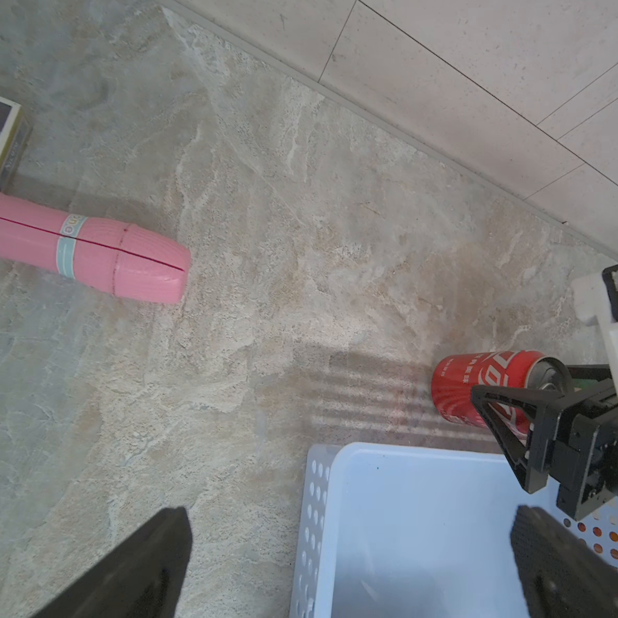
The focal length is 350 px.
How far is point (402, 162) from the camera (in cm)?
38.1
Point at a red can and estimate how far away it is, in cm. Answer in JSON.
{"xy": [508, 368], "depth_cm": 27.1}
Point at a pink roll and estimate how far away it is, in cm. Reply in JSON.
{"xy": [101, 251], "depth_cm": 20.5}
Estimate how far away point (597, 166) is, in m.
0.428
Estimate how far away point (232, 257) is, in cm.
28.1
